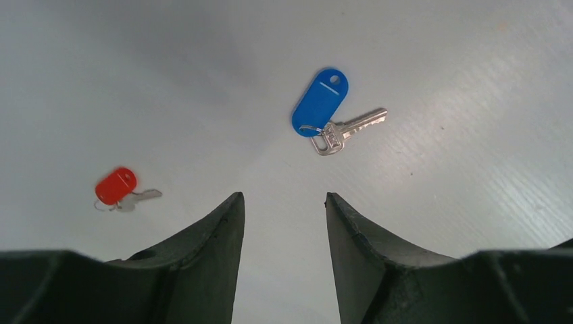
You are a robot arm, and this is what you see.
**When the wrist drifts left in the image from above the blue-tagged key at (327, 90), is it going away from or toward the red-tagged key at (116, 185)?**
toward

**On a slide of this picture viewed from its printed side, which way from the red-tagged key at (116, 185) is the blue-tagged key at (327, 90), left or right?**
right

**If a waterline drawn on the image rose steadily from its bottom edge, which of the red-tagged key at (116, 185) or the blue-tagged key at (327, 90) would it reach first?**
the red-tagged key

